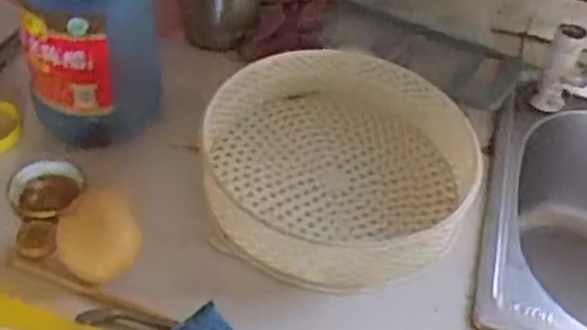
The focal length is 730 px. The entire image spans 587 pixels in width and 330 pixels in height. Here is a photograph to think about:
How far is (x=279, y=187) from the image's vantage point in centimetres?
66.8

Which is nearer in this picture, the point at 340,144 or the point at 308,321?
the point at 308,321

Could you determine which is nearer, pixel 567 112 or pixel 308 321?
pixel 308 321

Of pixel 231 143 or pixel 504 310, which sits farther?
pixel 231 143

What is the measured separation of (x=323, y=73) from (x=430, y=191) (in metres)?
0.162

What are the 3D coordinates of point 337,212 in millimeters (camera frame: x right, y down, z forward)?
(40, 42, 657)

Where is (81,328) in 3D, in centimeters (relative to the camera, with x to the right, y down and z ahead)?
(-15.4, 11.8, 52.9)

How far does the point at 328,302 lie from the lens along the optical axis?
57.1 centimetres

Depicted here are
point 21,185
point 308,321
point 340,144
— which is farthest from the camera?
point 340,144

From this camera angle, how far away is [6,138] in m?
0.687

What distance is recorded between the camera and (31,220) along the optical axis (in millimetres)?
605

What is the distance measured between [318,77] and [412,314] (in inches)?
10.69

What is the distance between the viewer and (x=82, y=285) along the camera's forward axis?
0.567 m

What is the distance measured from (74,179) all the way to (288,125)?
21.3cm

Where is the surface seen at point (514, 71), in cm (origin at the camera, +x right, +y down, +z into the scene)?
(25.3, -10.8, 84.1)

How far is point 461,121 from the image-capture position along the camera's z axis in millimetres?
685

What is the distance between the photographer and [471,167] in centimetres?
66.8

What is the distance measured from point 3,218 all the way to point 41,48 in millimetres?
147

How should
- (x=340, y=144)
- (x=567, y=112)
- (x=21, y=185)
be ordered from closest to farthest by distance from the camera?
1. (x=21, y=185)
2. (x=340, y=144)
3. (x=567, y=112)

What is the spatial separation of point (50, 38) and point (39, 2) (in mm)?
34

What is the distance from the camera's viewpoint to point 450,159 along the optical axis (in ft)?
2.306

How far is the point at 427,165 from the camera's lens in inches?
27.85

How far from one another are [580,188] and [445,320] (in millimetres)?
392
